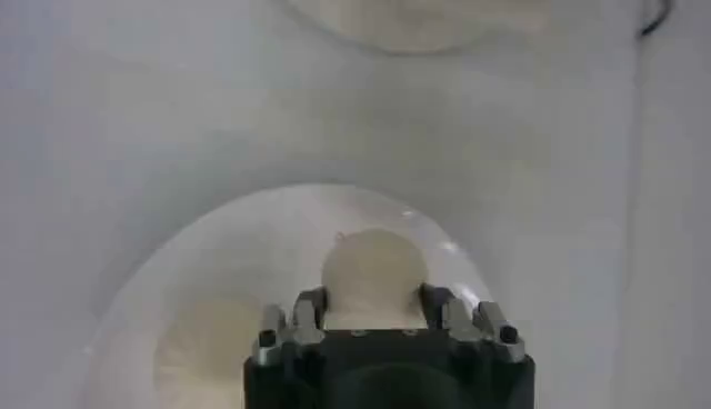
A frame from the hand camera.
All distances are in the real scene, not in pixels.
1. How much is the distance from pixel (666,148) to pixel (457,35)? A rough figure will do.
The distance from pixel (666,148) to pixel (457,35) is 10 inches.
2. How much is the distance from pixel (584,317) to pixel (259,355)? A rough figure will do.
The distance from pixel (584,317) to pixel (259,355) is 13 inches.
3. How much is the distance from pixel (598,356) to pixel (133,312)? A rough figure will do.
The distance from pixel (598,356) to pixel (133,312) is 16 inches.
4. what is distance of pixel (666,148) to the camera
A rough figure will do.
The scene depth at pixel (666,148) is 15 inches.
